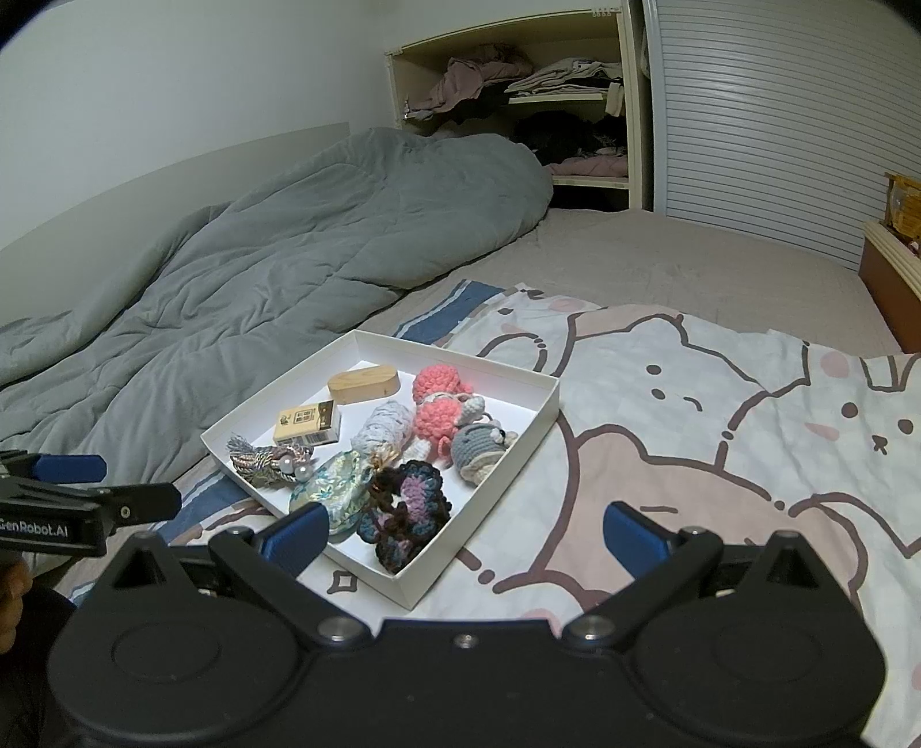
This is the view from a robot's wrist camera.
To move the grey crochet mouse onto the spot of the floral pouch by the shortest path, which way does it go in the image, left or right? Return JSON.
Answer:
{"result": "left"}
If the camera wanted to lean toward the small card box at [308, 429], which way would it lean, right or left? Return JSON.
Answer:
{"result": "left"}
